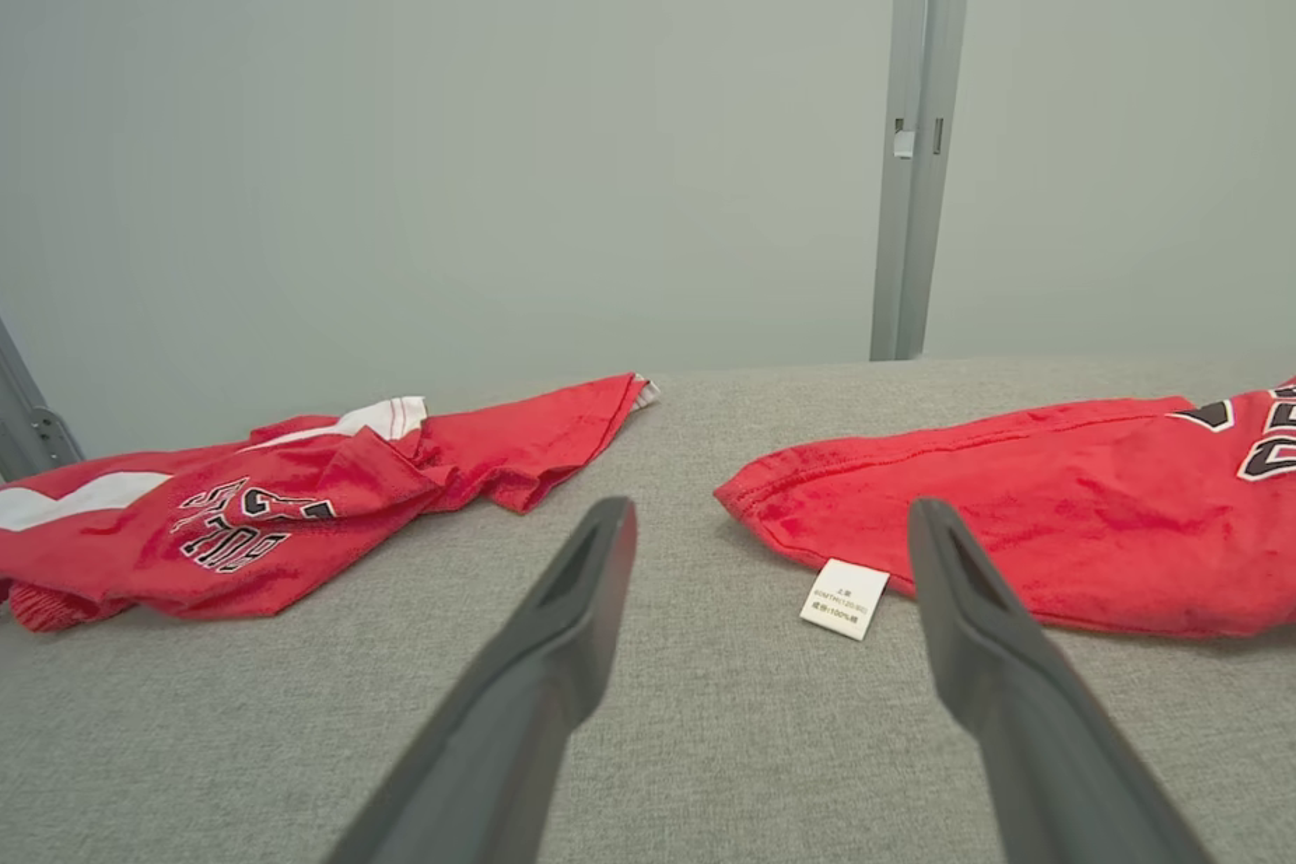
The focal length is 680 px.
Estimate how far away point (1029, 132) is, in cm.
70.7
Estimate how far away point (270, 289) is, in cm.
72.4
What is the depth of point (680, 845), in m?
0.199
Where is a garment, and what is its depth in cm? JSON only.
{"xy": [199, 534], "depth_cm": 28.2}
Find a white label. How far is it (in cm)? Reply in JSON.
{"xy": [846, 590], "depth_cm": 26.9}
